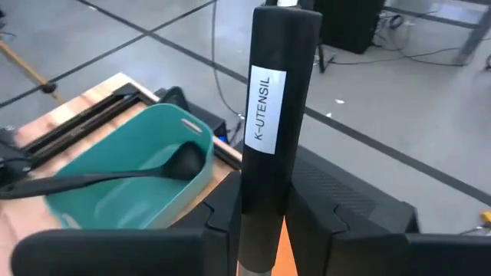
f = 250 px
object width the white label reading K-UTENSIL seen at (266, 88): 11 mm
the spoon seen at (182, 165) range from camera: 520 mm
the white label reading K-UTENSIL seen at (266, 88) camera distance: 77 mm
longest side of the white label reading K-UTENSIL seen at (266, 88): 27 mm
